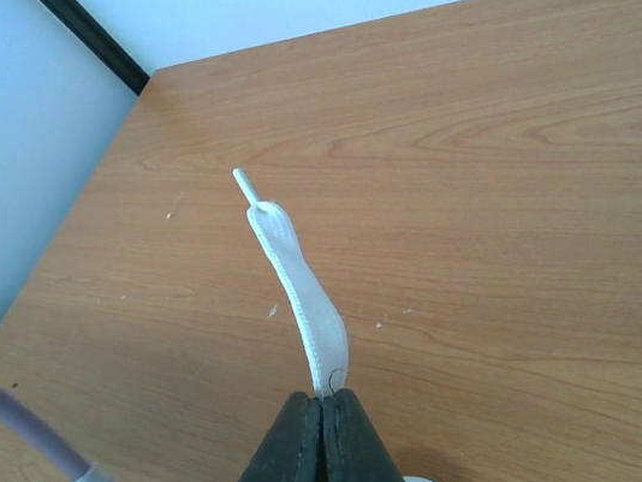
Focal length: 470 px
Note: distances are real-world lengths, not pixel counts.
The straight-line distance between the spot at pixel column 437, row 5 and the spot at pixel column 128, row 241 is 454 millimeters.
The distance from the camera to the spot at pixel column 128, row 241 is 571 millimeters.
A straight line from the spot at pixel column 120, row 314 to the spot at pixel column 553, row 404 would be 422 millimeters long.
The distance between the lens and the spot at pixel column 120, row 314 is 505 millimeters.
